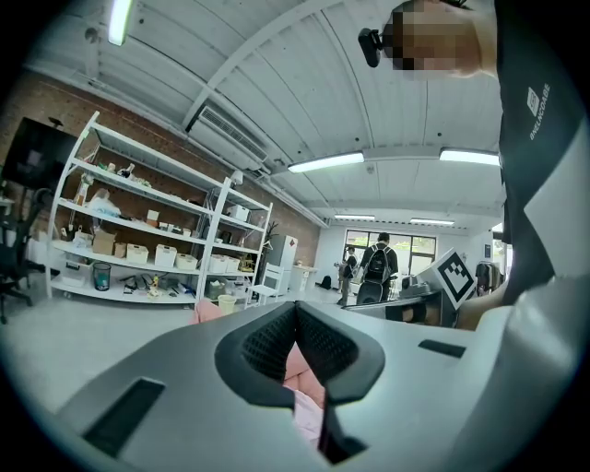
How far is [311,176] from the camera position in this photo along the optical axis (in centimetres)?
387.3

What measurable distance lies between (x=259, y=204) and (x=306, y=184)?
6.784 feet

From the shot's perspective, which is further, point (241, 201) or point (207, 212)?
point (241, 201)

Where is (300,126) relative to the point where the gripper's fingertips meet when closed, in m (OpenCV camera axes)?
(0.020, -2.034, 2.094)

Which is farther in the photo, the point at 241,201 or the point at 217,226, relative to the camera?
the point at 241,201

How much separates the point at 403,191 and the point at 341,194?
1987mm

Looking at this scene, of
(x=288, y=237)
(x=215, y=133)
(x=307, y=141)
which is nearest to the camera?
(x=215, y=133)

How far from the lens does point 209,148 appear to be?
2.41 m

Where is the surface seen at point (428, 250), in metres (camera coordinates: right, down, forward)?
(5.987, 0.774, 5.031)

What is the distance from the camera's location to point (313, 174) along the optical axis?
148.55 inches

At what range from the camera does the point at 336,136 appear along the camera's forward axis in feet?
7.52

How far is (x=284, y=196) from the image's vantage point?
4.42 metres

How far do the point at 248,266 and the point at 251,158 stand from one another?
2.45 m

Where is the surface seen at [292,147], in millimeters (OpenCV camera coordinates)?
(-129, -1913, 2777)

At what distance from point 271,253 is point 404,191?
442.3cm

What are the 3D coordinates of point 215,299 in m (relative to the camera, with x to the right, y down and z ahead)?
(-1.560, 1.232, 2.241)

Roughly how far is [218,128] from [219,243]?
6.897 ft

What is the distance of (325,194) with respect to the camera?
16.170ft

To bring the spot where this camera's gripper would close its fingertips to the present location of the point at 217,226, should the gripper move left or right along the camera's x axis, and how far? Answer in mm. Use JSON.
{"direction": "left", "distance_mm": 1414}

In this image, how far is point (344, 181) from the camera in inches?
150.13

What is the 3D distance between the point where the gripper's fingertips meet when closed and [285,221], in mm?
5142

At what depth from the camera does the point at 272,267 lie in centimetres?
303.0

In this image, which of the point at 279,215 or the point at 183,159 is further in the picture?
the point at 279,215

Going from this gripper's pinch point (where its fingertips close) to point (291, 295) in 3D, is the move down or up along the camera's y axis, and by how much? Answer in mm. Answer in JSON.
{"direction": "down", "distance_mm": 2045}

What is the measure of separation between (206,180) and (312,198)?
4.07m

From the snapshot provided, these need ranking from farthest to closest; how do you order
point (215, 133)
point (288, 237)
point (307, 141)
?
1. point (288, 237)
2. point (307, 141)
3. point (215, 133)

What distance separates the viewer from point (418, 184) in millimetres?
2977
